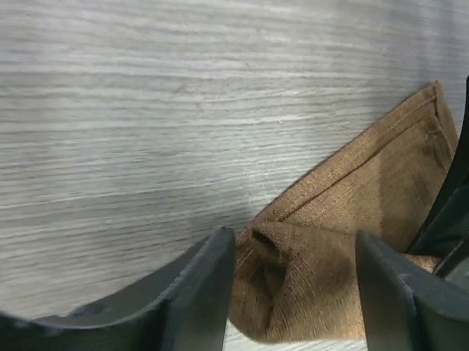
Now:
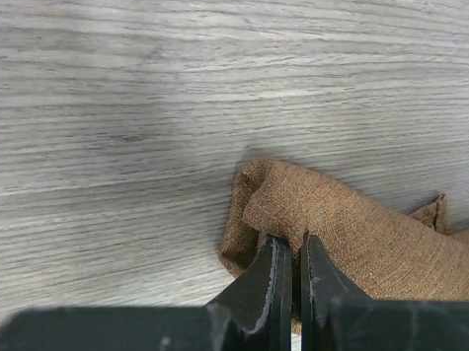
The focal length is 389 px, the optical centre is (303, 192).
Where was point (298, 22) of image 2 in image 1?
[285, 64]
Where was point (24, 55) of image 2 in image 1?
[90, 92]
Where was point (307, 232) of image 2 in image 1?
moved
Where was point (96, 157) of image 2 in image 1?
[139, 168]
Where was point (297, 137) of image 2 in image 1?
[295, 153]
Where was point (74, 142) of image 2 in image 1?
[123, 156]
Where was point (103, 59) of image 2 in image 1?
[144, 94]
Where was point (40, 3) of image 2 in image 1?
[103, 56]
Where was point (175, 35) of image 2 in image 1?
[195, 75]
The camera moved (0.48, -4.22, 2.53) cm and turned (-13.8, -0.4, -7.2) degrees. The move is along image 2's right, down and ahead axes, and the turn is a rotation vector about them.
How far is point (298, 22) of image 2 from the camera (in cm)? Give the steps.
In image 1: (285, 64)
Lens distortion: small
Without the rotation = (285, 64) rotated by (13.8, 0.4, 7.2) degrees = (310, -52)
Disparity in y = -52 - 22 = -74 px
Pixels from centre = -52 - 192 = -244 px
Depth = (focal length × move down - pixels from centre × move ahead) / disparity = (389 × (-4.22) - (-244) × 2.53) / (-74) = (-1641.58 - (-617.32)) / (-74) = -1024.26 / (-74) = 13.8 cm
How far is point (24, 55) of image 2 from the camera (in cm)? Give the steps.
In image 1: (90, 92)
Lens distortion: small
Without the rotation = (90, 92) rotated by (13.8, 0.4, 7.2) degrees = (93, -46)
Disparity in y = -46 - 55 = -101 px
Pixels from centre = -46 - 192 = -238 px
Depth = (focal length × move down - pixels from centre × move ahead) / disparity = (389 × (-4.22) - (-238) × 2.53) / (-101) = (-1641.58 - (-602.14)) / (-101) = -1039.44 / (-101) = 10.3 cm
